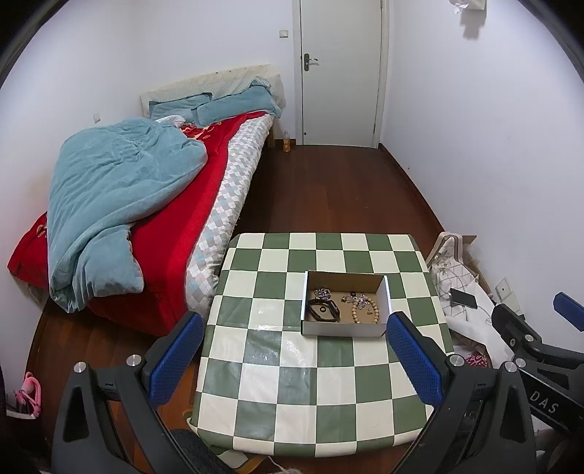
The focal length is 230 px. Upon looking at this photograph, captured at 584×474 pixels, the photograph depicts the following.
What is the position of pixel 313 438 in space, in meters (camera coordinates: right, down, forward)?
(0.035, 0.342, 0.292)

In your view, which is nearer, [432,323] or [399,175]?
[432,323]

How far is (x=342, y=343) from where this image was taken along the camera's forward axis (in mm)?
427

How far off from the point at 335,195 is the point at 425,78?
1178mm

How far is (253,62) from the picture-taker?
157.5 cm

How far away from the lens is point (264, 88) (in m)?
1.678

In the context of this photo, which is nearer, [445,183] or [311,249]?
[311,249]

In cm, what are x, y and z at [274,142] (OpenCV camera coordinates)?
(-20.9, -112.8, 220.4)

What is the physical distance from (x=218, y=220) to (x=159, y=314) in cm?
35.1

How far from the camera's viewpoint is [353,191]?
161.4 centimetres

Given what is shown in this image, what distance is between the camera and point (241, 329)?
0.453 m

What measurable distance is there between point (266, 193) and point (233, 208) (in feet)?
2.851

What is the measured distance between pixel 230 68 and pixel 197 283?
2162mm

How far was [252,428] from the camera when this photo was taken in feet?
1.002

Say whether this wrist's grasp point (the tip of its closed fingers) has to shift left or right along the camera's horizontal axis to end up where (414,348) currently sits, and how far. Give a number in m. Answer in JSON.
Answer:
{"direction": "right", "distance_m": 0.052}

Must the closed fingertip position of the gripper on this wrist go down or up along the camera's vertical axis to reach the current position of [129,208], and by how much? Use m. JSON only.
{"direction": "up", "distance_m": 0.156}

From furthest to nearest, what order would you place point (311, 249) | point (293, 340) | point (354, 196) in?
point (354, 196) > point (311, 249) > point (293, 340)

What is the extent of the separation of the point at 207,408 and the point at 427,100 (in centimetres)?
192.0

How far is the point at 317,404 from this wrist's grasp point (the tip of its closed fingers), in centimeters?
33.5

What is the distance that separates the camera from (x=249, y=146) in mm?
1150

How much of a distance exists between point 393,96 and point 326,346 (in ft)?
7.300

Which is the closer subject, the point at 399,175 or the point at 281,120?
the point at 399,175

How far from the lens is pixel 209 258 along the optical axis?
1.954 feet

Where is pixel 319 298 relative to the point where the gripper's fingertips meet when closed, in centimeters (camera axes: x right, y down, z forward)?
(5.7, 7.9, 35.2)

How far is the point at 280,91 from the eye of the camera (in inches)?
70.41

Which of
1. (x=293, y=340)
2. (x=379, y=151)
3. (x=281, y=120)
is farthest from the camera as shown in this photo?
(x=379, y=151)

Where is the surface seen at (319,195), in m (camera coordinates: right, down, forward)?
(0.187, -0.372, 1.573)
